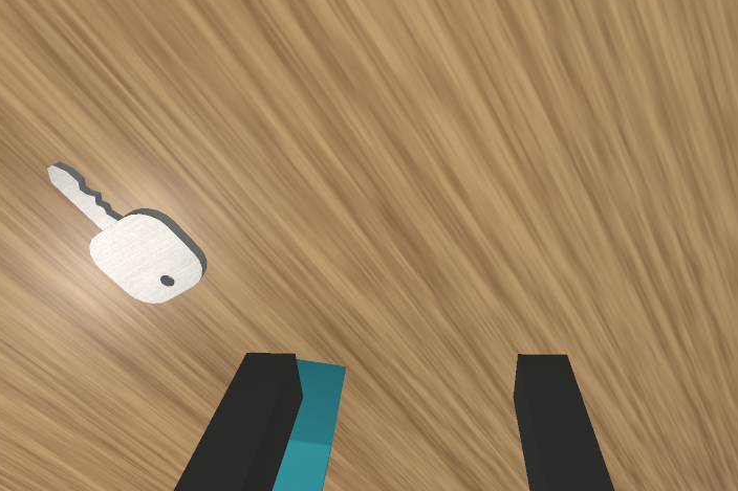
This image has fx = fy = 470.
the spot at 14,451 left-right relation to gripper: left
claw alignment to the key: left by 7.7cm, up by 1.6cm
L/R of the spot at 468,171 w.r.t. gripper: right
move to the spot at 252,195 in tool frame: left by 4.4cm, up by 2.9cm, forward by 3.8cm
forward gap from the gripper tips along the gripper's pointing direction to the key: 3.3cm
